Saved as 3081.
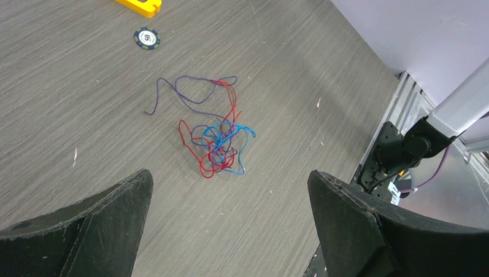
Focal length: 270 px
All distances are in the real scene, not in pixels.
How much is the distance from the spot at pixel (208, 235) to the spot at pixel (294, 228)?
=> 0.154 m
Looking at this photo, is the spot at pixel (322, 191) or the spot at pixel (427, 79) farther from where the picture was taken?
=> the spot at pixel (427, 79)
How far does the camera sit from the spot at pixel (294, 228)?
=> 0.448 m
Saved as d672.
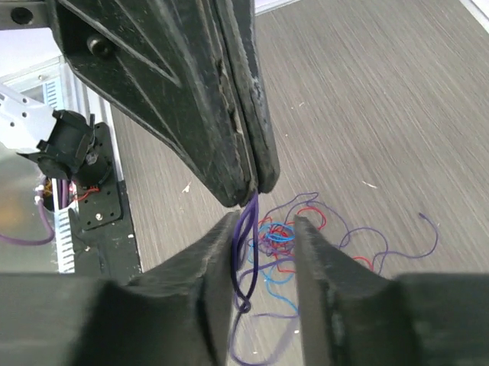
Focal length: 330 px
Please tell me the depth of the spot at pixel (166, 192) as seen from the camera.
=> 0.563 m
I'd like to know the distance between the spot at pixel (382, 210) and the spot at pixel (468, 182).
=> 0.138 m
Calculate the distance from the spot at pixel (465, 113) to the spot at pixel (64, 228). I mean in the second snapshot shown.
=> 0.687 m
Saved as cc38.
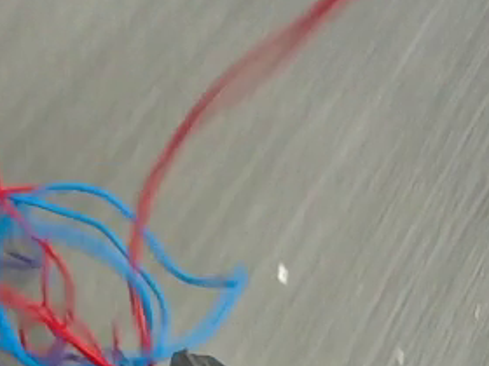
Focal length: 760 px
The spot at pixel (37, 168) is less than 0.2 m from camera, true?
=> no
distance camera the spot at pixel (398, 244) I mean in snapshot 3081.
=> 0.070 m
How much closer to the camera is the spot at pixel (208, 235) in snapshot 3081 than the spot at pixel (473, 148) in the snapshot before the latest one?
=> 0.105 m
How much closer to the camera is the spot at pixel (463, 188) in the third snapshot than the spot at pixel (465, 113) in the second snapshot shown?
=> 0.115 m
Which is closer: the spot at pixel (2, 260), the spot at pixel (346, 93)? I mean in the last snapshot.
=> the spot at pixel (2, 260)
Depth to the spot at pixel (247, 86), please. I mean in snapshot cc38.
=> 0.368 m
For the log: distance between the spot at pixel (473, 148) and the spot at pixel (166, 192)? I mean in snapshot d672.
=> 0.500 m
